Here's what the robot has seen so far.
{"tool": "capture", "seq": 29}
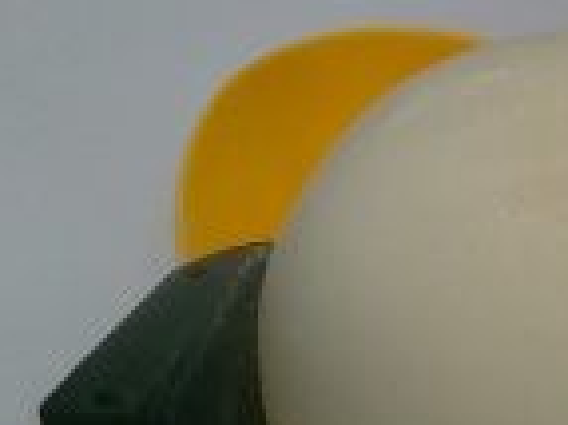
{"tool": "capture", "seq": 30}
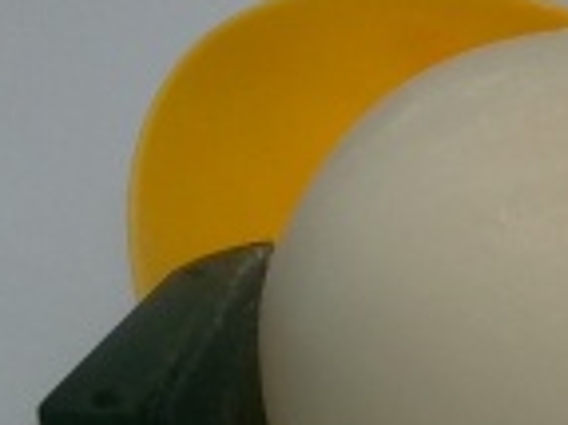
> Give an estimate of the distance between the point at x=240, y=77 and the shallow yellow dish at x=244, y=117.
approximately 6mm
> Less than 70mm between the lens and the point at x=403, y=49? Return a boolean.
false
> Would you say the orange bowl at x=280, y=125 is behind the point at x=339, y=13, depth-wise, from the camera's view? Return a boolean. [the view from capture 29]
false
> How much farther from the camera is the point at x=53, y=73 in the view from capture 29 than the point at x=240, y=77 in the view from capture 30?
127mm
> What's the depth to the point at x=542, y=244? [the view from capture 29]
approximately 75mm
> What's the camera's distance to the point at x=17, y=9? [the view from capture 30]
approximately 231mm
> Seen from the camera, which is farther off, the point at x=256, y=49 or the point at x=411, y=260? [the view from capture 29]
the point at x=256, y=49
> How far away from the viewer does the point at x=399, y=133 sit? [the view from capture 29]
approximately 85mm
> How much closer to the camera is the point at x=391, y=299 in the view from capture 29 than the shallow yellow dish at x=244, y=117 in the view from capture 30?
49mm
